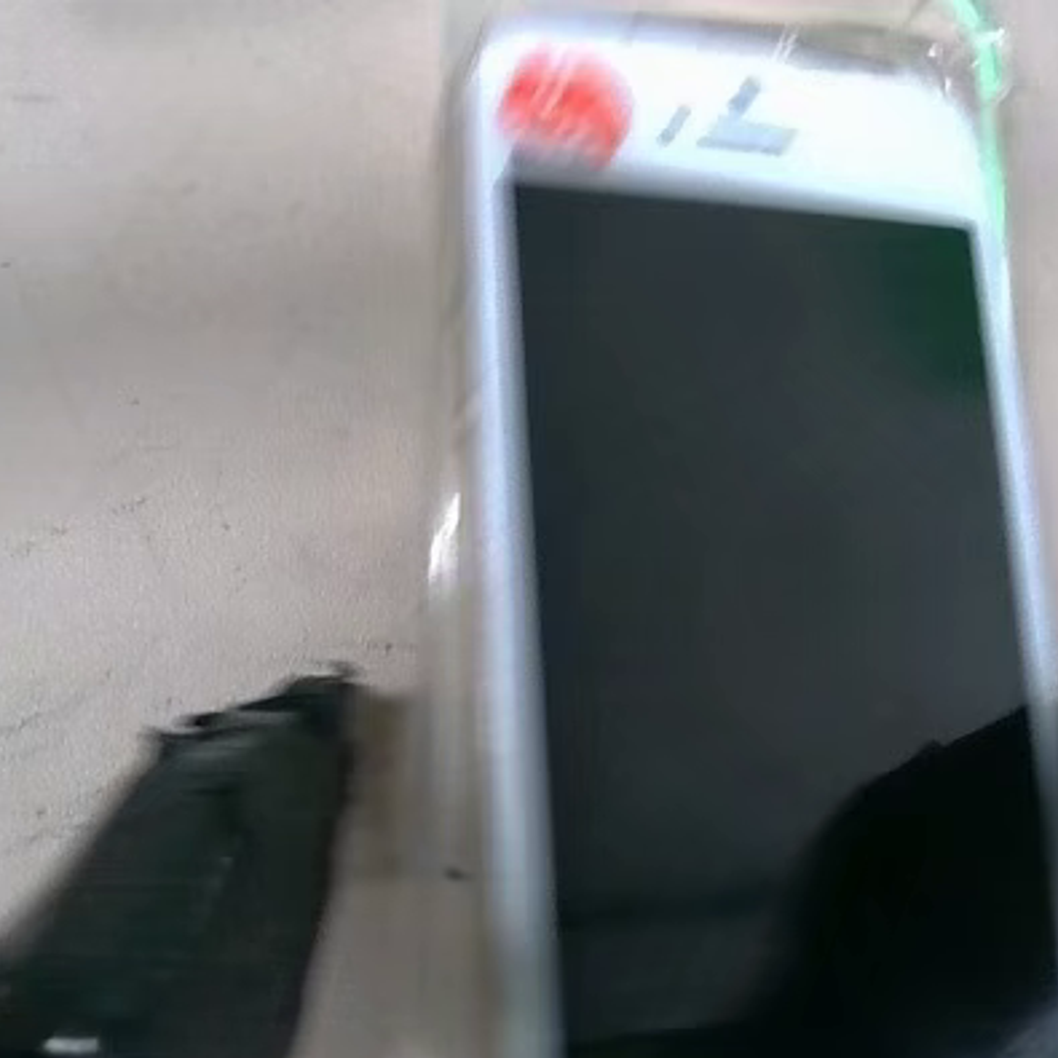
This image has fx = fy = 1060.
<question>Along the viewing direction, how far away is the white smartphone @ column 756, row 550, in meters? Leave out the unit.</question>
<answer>0.097</answer>
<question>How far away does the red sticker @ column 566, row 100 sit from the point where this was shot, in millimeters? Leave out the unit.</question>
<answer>101</answer>
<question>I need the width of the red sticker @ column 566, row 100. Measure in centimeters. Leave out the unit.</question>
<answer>1.2</answer>
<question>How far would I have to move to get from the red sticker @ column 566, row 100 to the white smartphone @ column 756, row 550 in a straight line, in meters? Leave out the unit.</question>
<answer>0.048</answer>
